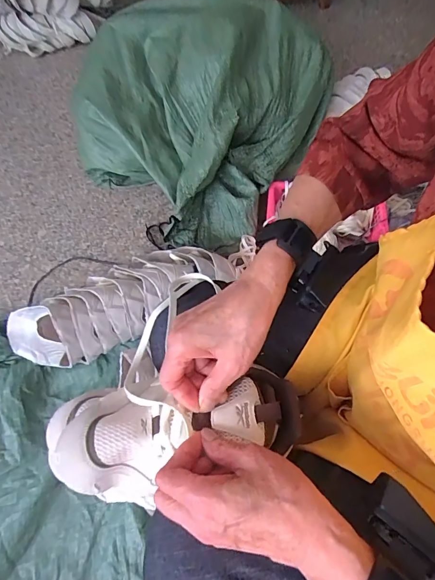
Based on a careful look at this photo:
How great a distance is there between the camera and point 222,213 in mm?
904

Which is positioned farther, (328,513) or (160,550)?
(160,550)

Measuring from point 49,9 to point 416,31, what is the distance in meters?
1.143

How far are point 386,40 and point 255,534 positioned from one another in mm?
1393

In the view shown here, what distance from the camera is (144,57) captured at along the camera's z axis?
802mm

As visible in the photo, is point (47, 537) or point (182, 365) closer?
point (182, 365)

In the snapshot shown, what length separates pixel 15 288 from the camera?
2.993ft

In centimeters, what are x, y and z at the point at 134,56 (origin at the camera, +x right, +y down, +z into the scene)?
(-18.8, -54.5, 80.3)

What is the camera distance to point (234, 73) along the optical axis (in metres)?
0.741

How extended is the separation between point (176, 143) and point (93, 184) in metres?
0.292

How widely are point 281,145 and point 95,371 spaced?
689 mm

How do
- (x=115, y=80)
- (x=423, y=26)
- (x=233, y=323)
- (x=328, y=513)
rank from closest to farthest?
(x=328, y=513)
(x=233, y=323)
(x=115, y=80)
(x=423, y=26)

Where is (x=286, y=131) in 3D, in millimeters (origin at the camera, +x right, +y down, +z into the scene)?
(174, -400, 836)

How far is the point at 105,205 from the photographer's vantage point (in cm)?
100.0

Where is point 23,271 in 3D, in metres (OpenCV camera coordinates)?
(-0.477, -0.052, 0.928)

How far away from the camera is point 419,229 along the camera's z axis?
26.8cm

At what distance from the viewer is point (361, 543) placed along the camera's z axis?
0.728 feet

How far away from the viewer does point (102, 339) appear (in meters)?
0.752

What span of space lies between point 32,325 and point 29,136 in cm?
61.4

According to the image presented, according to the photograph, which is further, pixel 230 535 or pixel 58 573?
pixel 58 573

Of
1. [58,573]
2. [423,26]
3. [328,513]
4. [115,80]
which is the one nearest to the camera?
[328,513]

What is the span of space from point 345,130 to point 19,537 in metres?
0.820

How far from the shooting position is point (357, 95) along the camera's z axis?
87.6 centimetres
